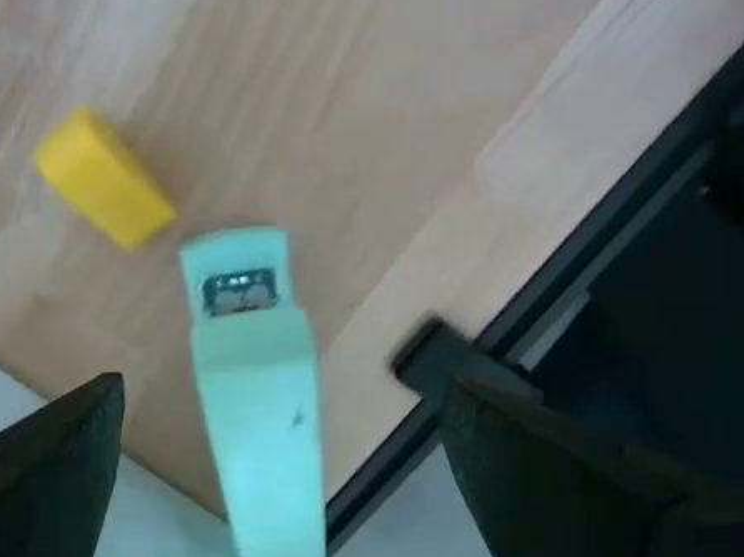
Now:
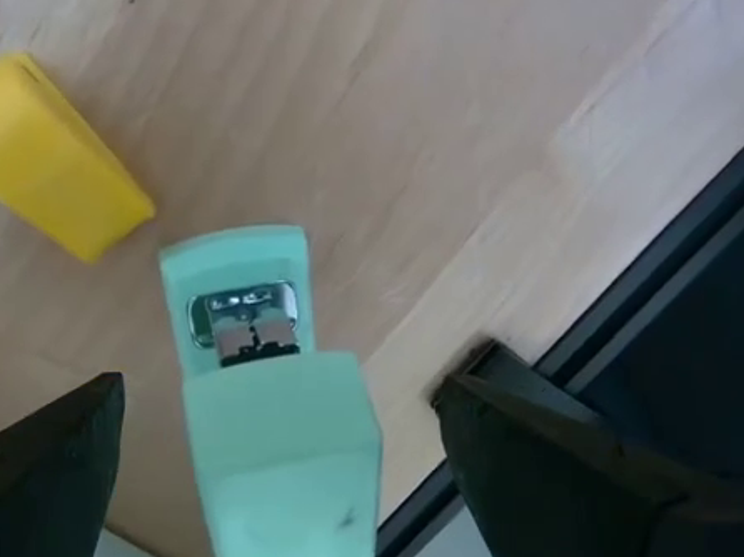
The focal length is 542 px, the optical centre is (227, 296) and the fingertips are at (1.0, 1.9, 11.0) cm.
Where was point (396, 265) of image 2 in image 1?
[359, 257]
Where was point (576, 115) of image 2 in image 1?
[496, 139]
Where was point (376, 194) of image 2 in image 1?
[341, 202]
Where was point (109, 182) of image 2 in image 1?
[145, 198]
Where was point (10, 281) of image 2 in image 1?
[74, 262]
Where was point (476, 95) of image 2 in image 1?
[415, 127]
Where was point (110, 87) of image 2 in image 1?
[147, 128]
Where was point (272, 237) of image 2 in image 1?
[260, 235]
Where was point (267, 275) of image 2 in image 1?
[256, 263]
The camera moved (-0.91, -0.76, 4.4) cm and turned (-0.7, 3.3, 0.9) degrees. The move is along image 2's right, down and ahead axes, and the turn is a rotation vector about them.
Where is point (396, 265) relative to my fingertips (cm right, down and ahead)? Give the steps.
Same point in image 1: (359, 257)
Lens distortion: small
Corrected for the turn = (359, 257) rotated by (0.7, -3.3, -0.9) degrees = (326, 249)
Disparity in x = 326 - 396 = -70 px
Pixels from centre = 326 - 227 = 99 px
Depth = (focal length * move right - pixels from centre * move ahead) / disparity = (542 * (-0.91) - 99 * 4.4) / (-70) = (-493.22 - 435.6) / (-70) = -928.82 / (-70) = 13.3 cm
Right of the camera = (x - centre x) * depth / focal length = (396 - 227) * 13.3 / 542 = 4.1 cm
Down from the camera = (y - centre y) * depth / focal length = (265 - 296) * 13.3 / 542 = -0.8 cm
Offset = (right, down, depth) - fingertips = (4.1, -0.8, 13.3) - (1.0, 1.9, 11.0) = (3.1, -2.7, 2.3) cm
Between the fingers? no
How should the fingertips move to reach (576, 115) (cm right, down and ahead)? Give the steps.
Same point in image 1: (496, 139)
Lens distortion: small
Corrected for the turn = (496, 139) rotated by (0.7, -3.3, -0.9) degrees = (457, 132)
Disparity in x = 457 - 576 = -119 px
Pixels from centre = 457 - 227 = 230 px
Depth = (focal length * move right - pixels from centre * move ahead) / disparity = (542 * (-0.91) - 230 * 4.4) / (-119) = (-493.22 - 1012) / (-119) = -1505.22 / (-119) = 12.6 cm
Right of the camera = (x - centre x) * depth / focal length = (576 - 227) * 12.6 / 542 = 8.1 cm
Down from the camera = (y - centre y) * depth / focal length = (115 - 296) * 12.6 / 542 = -4.2 cm
Offset = (right, down, depth) - fingertips = (8.1, -4.2, 12.6) - (1.0, 1.9, 11.0) = (7.1, -6.1, 1.6) cm
Between the fingers? no
